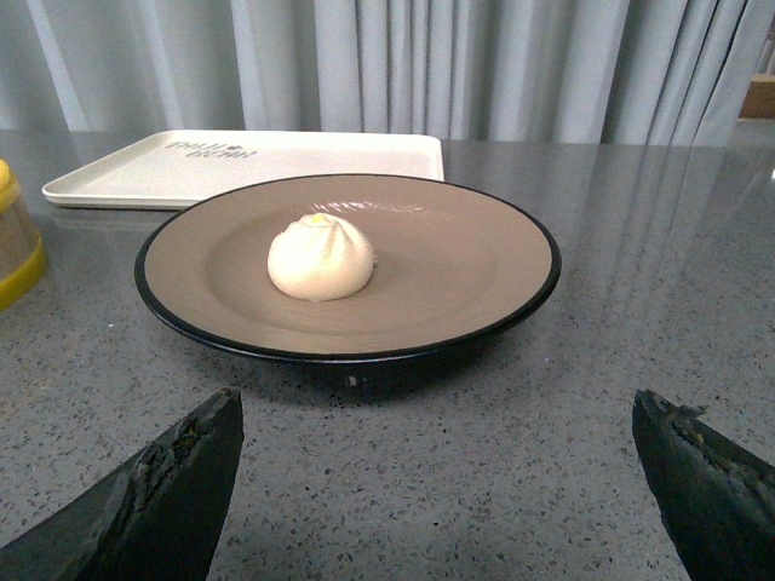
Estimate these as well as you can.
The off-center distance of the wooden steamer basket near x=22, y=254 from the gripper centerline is 9.8 inches left.
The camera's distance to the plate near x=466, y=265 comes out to 11.5 inches.
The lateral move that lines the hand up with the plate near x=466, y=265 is 1.5 inches right.
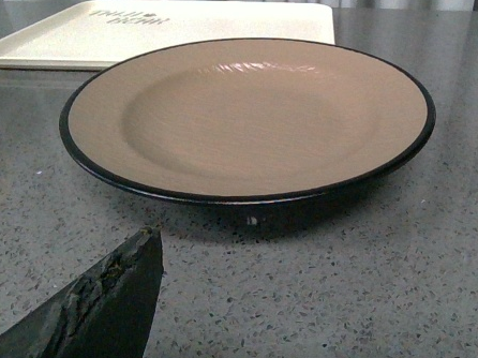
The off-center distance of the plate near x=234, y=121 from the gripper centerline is 1.9 inches left.
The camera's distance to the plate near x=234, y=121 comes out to 12.1 inches.
